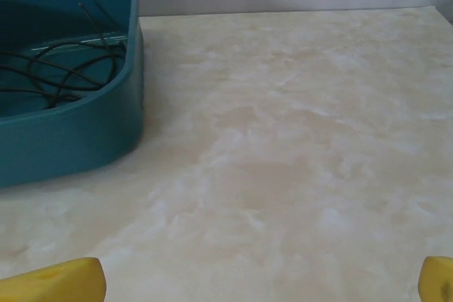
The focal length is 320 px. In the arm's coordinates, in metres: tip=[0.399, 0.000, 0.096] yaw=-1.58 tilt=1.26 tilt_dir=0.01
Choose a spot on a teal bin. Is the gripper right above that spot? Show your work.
Teal bin: pixel (76, 128)
Where the gripper would land: below the picture
Error right in the picture ≈ -0.116 m
Error up in the picture ≈ 0.110 m
Picture right, in the arm's axes = (cos(yaw), sin(yaw)) = (cos(-1.58), sin(-1.58)) = (-0.009, -1.000)
Picture up, in the arm's axes = (-sin(yaw), cos(yaw)) = (1.000, -0.009)
Move = error right × picture right + error up × picture up = -0.116 × (-0.009, -1.000) + 0.110 × (1.000, -0.009) = (0.111, 0.115) m
Target = tip + move = (0.399, 0.000) + (0.111, 0.115) = (0.510, 0.115) m
Distance to move = √(0.111² + 0.115²) = 0.160 m
Lined up (within 0.02 m)? 0.160 ≥ 0.02, so no
